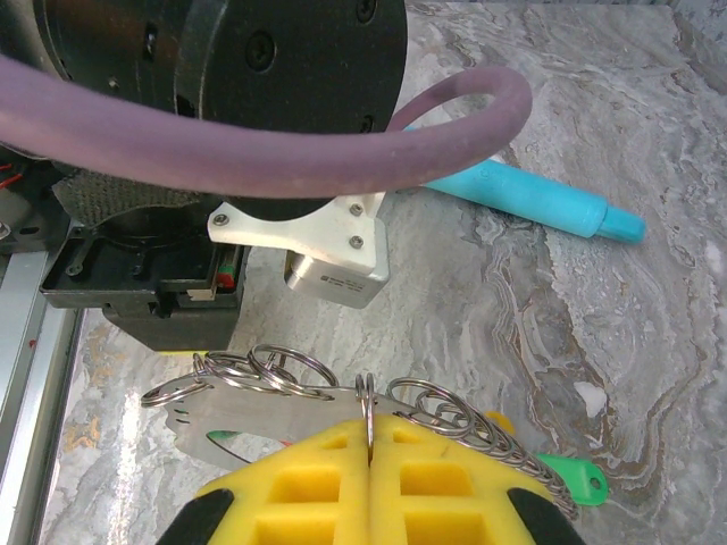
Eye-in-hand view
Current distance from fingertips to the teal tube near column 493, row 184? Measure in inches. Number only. 10.5
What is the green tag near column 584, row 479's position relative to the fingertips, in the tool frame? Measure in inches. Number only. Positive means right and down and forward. [4.3, 4.5, 3.3]
